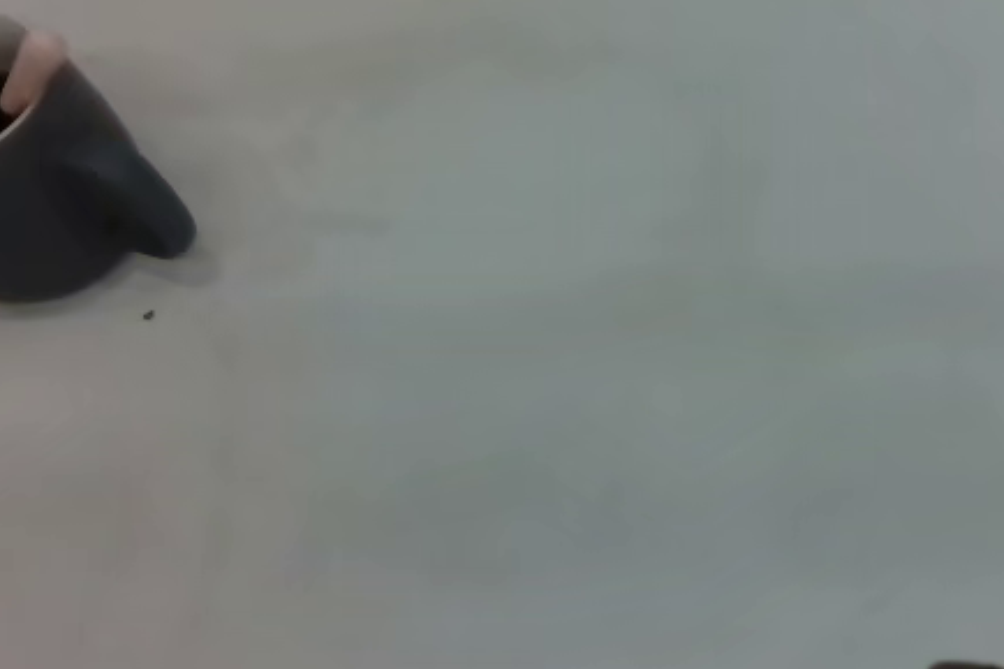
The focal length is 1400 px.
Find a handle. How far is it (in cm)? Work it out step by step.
Pixel: (139, 207)
Opposite edges: (89, 146), (178, 253)
Size in pixels = √((178 − 89)² + (253 − 146)²) = 139 px
Actual size ≈ 4.7 cm
Distance = focal length × actual size / size in pixels = 1400 × 4.7 / 139 = 47.3 cm
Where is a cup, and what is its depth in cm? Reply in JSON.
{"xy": [56, 195], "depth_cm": 47.2}
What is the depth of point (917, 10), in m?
0.549
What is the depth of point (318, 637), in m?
0.434
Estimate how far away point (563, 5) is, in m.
0.556
